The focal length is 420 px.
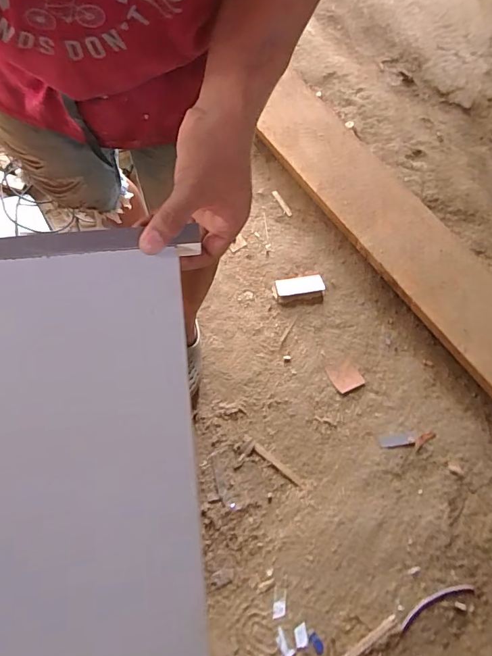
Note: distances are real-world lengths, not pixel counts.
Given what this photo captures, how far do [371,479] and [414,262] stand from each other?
0.65m

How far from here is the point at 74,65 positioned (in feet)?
1.08

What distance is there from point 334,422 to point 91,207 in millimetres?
868

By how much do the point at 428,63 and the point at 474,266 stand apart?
824mm

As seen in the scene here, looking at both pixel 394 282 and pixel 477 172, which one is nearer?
pixel 394 282

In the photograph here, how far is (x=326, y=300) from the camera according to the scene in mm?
1334

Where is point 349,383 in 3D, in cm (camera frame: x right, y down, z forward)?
(29.1, 15.3, 127.6)

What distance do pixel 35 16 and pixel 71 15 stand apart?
26 millimetres

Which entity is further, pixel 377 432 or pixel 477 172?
pixel 477 172

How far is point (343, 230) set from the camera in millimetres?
1373

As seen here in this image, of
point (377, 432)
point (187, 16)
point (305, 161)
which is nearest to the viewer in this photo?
point (187, 16)

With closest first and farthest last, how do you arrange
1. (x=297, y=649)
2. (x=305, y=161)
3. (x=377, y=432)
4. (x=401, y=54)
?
(x=297, y=649), (x=377, y=432), (x=305, y=161), (x=401, y=54)

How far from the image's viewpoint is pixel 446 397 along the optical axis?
1284 mm

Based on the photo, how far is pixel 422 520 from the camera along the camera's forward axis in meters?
1.19

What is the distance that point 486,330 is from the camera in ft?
4.25

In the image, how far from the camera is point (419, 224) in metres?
1.38

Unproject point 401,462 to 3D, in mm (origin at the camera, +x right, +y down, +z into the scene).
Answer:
(413, 356, 1226)

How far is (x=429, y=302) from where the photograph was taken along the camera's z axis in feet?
4.35

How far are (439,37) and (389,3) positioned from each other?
23.2 cm

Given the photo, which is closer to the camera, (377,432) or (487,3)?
(377,432)

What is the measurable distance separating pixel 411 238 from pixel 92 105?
1.15m

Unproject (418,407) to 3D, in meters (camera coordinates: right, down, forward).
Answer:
(0.481, 0.216, 1.275)

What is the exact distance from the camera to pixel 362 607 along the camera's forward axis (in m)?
1.13
